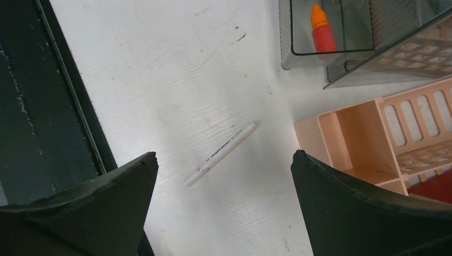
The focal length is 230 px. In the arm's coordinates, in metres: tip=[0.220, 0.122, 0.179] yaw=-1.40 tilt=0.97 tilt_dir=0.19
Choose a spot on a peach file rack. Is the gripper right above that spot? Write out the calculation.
Peach file rack: pixel (371, 138)
Where the gripper would land: (228, 153)
Gap right in the image ≈ 0.158 m
Gap up in the image ≈ 0.018 m
Image right, in the arm's axes = (cos(yaw), sin(yaw)) = (cos(-1.40), sin(-1.40)) = (0.170, -0.985)
Image up, in the arm's axes = (-sin(yaw), cos(yaw)) = (0.985, 0.170)
Move = gap right × image right + gap up × image up = 0.158 × (0.170, -0.985) + 0.018 × (0.985, 0.170) = (0.045, -0.153) m
Target = tip + move = (0.220, 0.122) + (0.045, -0.153) = (0.265, -0.031) m
Length of the move = √(0.045² + (-0.153)²) = 0.159 m
Lined up (within 0.02 m)? 0.159 ≥ 0.02, so no
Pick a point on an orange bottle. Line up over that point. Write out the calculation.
Orange bottle: pixel (322, 32)
Where the gripper would land: (228, 153)
Gap right in the image ≈ 0.103 m
Gap up in the image ≈ 0.132 m
Image right, in the arm's axes = (cos(yaw), sin(yaw)) = (cos(-1.40), sin(-1.40)) = (0.170, -0.985)
Image up, in the arm's axes = (-sin(yaw), cos(yaw)) = (0.985, 0.170)
Move = gap right × image right + gap up × image up = 0.103 × (0.170, -0.985) + 0.132 × (0.985, 0.170) = (0.148, -0.079) m
Target = tip + move = (0.220, 0.122) + (0.148, -0.079) = (0.368, 0.043) m
Length of the move = √(0.148² + (-0.079)²) = 0.168 m
Lined up to begin with (within 0.02 m)? 0.168 ≥ 0.02, so no
